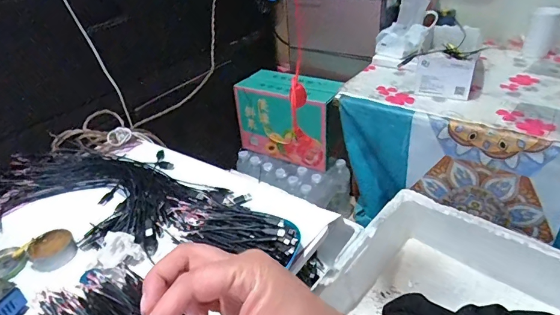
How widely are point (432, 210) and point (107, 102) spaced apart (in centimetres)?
77.4

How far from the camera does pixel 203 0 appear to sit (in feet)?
3.325

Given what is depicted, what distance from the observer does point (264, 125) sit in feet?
4.058

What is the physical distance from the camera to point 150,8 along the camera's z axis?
937mm

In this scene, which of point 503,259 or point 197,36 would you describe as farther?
point 197,36

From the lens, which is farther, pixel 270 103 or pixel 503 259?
pixel 270 103

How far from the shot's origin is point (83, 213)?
2.266 feet

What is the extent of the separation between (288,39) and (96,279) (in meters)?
0.955

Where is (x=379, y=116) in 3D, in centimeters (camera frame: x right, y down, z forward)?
(23.3, -9.7, 90.9)

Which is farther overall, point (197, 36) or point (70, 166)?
point (197, 36)

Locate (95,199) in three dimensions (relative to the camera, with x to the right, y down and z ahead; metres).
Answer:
(-0.344, 0.078, 0.721)

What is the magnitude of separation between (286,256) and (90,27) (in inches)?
28.65

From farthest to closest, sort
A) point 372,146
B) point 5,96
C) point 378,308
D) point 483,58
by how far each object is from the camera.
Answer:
point 483,58 > point 372,146 > point 378,308 > point 5,96

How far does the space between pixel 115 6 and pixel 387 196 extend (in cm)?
82.0

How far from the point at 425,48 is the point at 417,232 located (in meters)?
0.457

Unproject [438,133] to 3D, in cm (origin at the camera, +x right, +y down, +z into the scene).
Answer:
(34.5, -5.2, 84.5)

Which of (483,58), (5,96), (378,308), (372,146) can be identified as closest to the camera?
(5,96)

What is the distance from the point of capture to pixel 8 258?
60.3 centimetres

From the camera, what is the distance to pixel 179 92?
107.2cm

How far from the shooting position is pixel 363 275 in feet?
3.045

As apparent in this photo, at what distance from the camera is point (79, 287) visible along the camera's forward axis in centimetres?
50.2

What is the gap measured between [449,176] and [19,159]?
910 mm

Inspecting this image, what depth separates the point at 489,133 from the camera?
791mm
